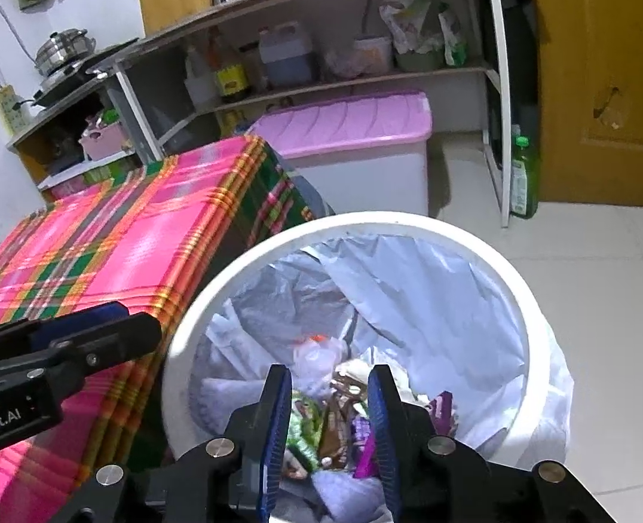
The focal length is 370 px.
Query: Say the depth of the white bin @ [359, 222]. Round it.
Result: It's about 30 centimetres away.
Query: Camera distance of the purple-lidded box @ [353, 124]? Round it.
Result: It's roughly 89 centimetres from the lens.
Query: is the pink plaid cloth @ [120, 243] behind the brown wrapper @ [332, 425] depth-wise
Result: yes
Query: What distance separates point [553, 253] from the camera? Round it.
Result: Roughly 83 centimetres from the viewpoint.
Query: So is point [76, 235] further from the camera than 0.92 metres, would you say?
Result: no
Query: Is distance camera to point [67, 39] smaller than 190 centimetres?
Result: yes
